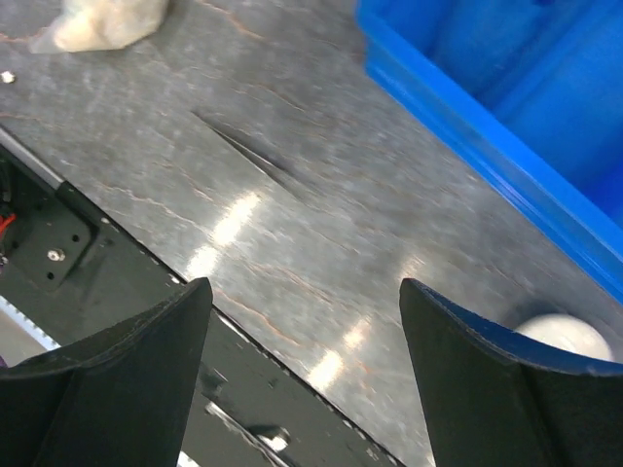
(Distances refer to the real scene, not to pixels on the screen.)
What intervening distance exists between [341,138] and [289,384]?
0.193 m

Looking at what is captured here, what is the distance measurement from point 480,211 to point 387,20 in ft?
0.463

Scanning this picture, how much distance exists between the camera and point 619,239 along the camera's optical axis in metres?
0.177

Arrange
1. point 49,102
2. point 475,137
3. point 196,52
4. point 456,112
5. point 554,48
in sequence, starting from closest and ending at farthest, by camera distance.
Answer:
1. point 456,112
2. point 475,137
3. point 554,48
4. point 196,52
5. point 49,102

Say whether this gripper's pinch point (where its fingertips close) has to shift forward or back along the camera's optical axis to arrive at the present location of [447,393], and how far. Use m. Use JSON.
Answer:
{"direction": "back", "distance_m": 0.049}

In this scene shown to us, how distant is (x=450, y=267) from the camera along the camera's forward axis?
0.273m

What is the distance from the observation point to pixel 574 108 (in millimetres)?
248

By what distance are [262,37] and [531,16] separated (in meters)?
0.182

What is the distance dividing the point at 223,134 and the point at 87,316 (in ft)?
0.623

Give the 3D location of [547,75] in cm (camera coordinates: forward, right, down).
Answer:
(24.8, 15.7, -10.5)

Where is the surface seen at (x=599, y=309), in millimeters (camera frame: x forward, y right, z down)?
(262, 202, 53)

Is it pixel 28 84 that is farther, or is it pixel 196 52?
pixel 28 84

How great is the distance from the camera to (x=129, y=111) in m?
0.295

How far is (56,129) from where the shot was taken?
0.306m

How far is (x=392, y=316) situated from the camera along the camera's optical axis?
0.283 meters

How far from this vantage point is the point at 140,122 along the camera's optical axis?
11.62 inches

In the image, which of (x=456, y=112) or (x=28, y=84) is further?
(x=28, y=84)

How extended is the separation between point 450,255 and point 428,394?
175mm

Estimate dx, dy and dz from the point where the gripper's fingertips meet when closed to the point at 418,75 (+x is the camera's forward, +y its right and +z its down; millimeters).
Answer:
(35, 55, -98)

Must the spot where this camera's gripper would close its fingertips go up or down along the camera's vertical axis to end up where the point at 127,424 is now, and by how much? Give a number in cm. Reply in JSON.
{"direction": "down", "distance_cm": 2.0}

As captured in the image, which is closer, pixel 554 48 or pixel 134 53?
pixel 554 48

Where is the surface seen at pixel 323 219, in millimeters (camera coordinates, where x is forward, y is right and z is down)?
(283, 10, -11)

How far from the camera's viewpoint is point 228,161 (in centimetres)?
28.9

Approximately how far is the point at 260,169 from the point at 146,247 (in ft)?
0.371

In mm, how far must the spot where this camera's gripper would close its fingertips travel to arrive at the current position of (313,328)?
152

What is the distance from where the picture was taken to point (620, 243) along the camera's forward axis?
17.7cm

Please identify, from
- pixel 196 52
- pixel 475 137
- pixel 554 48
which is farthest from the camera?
pixel 196 52
